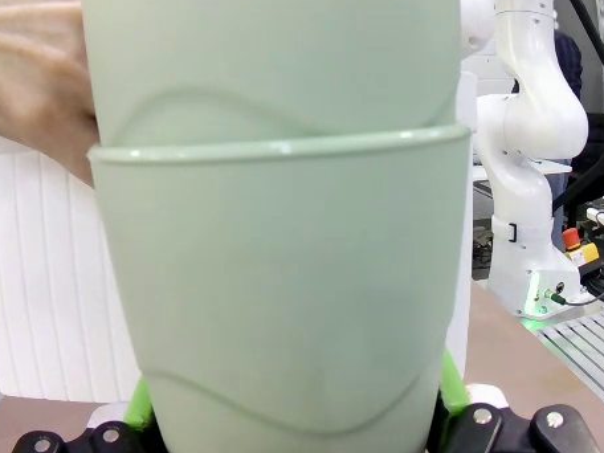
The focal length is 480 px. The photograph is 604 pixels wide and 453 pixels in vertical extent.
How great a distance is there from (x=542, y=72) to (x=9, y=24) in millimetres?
756

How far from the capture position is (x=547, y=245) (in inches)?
32.19

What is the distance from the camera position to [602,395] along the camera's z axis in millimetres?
572

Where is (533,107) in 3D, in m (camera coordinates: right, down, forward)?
(0.382, -0.190, 0.710)

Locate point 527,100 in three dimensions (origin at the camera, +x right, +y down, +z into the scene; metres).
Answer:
(0.378, -0.205, 0.719)

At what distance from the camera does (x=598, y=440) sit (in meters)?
0.324

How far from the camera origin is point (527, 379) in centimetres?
42.9

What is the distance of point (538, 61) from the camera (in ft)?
2.237

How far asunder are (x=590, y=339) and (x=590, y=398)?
41.5cm

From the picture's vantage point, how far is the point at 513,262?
0.816 meters

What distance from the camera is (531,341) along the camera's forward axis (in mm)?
501

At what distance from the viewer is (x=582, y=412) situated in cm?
36.3

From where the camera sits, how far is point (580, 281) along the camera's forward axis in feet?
2.929

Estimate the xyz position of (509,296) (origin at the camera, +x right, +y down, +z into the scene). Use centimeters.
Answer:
(38.4, 12.9, 82.7)
